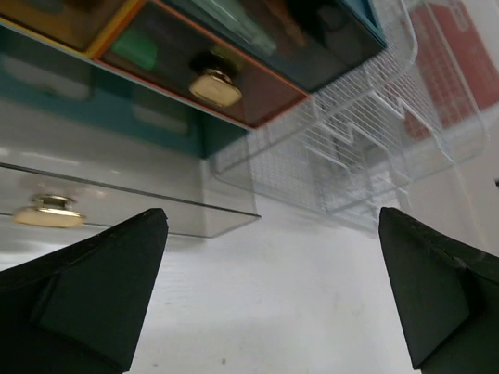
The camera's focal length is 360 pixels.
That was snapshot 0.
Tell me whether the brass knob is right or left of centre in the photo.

Left.

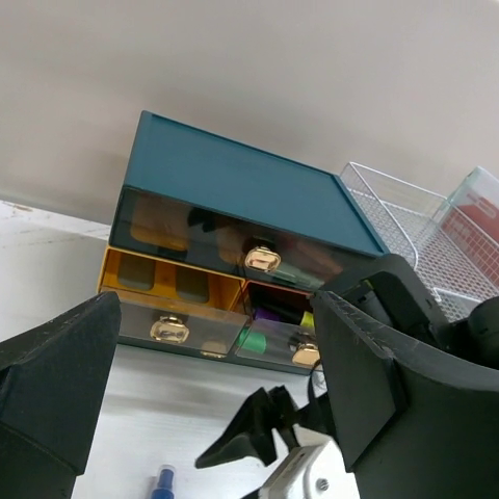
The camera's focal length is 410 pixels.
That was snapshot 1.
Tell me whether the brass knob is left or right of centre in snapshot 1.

Left.

